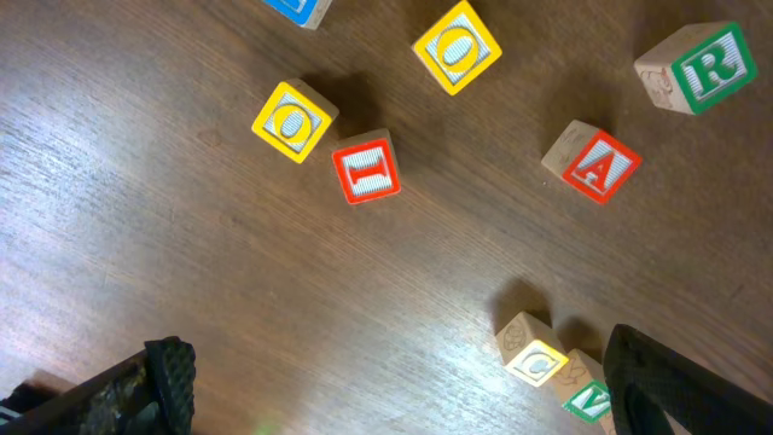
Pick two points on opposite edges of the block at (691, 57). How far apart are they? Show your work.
True span ~ 4.1 cm
Edge pixels: (676, 32), (719, 101)
Span in pixels = sqrt((719 - 676)**2 + (101 - 32)**2) = 81 px
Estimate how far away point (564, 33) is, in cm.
20.2
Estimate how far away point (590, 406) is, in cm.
26.2
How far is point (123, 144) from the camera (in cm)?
23.2
